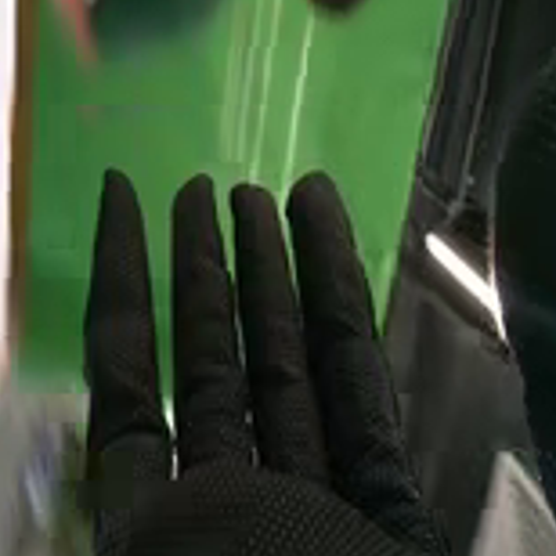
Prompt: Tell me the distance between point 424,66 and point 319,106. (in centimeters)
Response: 31.9

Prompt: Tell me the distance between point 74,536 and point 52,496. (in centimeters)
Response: 20.6

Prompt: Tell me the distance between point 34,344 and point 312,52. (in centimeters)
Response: 102.3

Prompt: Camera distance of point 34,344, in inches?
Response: 50.0

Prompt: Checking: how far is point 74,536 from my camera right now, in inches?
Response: 103.3

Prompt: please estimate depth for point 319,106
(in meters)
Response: 1.254

